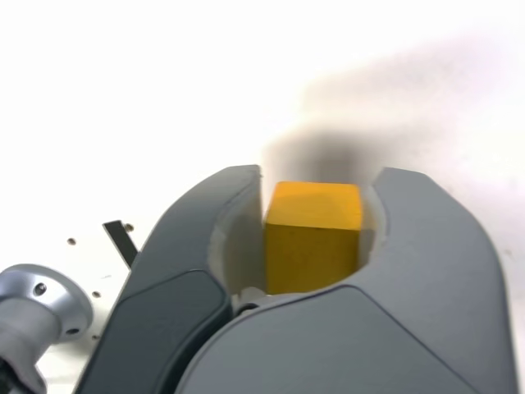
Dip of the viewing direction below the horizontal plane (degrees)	63 deg
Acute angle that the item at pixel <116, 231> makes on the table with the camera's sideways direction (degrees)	72 deg
